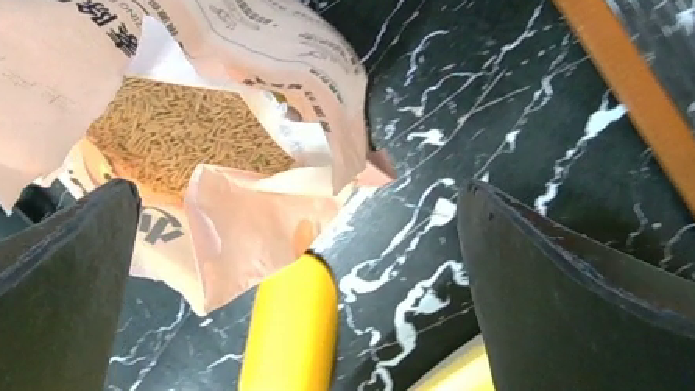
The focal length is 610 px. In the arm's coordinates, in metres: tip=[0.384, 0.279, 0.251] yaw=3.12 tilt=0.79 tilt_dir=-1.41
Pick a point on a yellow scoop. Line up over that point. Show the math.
Yellow scoop: at (285, 379)
Where the gripper would land: (370, 110)
Gap right in the picture ≈ -0.048 m
Gap up in the picture ≈ -0.166 m
Picture right, in the arm's axes = (cos(yaw), sin(yaw)) = (cos(3.12), sin(3.12)) = (-1.000, 0.022)
Picture up, in the arm's axes = (-sin(yaw), cos(yaw)) = (-0.022, -1.000)
Move = gap right × picture right + gap up × picture up = -0.048 × (-1.000, 0.022) + (-0.166) × (-0.022, -1.000) = (0.052, 0.165) m
New position = tip + move = (0.384, 0.279) + (0.052, 0.165) = (0.436, 0.444) m
Distance to move = √(0.052² + 0.165²) = 0.173 m
Lined up before moving (within 0.02 m)? 0.173 ≥ 0.02, so no
